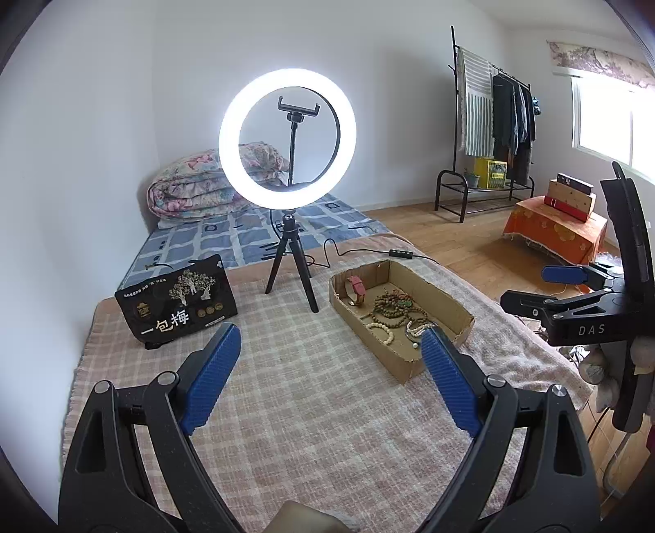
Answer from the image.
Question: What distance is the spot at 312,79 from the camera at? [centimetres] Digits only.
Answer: 34

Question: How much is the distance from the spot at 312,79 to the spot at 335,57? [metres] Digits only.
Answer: 1.57

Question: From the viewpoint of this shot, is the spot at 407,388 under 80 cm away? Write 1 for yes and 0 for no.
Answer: 1

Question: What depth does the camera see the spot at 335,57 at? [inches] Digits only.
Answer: 55

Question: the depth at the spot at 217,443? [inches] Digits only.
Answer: 10

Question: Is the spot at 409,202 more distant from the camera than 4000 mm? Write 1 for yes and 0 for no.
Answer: 0

